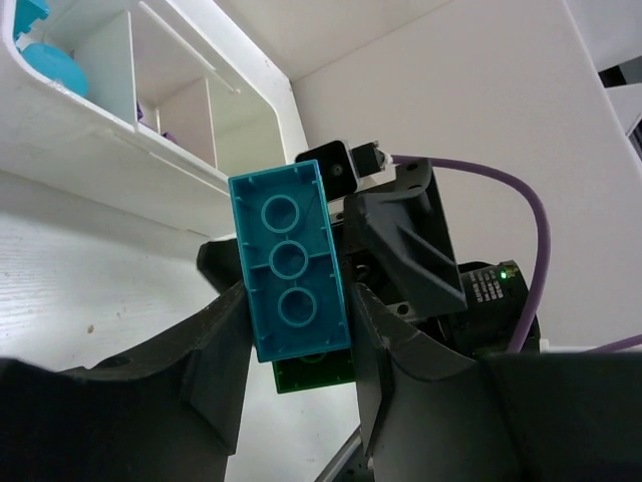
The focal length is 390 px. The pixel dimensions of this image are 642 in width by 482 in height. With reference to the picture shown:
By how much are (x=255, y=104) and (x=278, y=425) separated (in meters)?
0.34

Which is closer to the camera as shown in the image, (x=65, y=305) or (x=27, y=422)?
(x=27, y=422)

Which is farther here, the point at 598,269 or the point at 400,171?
the point at 598,269

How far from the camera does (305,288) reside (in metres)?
0.14

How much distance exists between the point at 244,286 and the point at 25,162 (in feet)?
0.61

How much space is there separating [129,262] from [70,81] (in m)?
0.13

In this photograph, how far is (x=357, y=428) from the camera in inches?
23.69

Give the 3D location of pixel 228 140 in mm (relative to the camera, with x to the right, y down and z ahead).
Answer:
(-106, -119, 439)

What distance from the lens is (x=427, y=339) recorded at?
3.54 inches

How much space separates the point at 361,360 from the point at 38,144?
0.21m

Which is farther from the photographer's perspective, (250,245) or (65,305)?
(65,305)

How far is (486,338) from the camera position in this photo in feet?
0.85

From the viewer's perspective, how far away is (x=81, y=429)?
0.05 meters

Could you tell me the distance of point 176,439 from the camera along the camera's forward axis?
0.238ft

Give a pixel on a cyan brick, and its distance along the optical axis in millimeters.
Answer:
(292, 272), 138 millimeters

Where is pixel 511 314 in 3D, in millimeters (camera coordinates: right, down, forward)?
(121, 44, 252)

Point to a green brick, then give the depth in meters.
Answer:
(319, 373), 0.144 meters

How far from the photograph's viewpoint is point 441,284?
175 mm

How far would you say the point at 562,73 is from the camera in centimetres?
70.6
